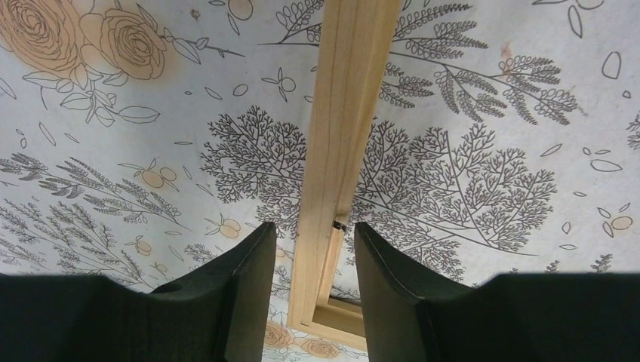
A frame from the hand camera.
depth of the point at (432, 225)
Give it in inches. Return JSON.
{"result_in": 6.0}
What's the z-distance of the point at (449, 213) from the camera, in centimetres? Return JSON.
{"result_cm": 14.5}
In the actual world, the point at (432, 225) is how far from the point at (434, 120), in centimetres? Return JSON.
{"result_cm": 5.3}
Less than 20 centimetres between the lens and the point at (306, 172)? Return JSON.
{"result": true}
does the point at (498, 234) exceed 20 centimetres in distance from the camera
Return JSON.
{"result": false}
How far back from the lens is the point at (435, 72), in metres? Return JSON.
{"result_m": 0.112}
